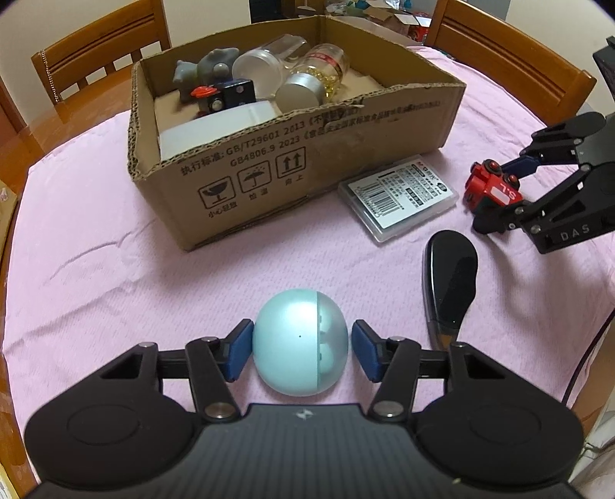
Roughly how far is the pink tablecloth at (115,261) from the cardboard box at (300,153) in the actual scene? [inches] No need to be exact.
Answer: about 6 inches
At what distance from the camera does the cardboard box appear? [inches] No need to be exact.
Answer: about 6 inches
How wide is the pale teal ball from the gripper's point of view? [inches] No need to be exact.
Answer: about 2 inches
